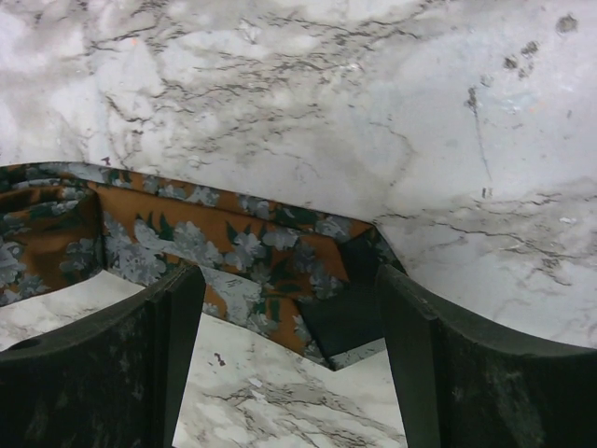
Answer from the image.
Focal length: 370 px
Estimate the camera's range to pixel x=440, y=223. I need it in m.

0.156 meters

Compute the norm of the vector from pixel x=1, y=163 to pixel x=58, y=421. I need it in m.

0.256 meters

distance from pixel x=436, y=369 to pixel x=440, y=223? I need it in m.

0.086 meters

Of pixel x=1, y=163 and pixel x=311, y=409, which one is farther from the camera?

pixel x=1, y=163

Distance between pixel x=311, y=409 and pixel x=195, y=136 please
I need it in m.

0.166 meters

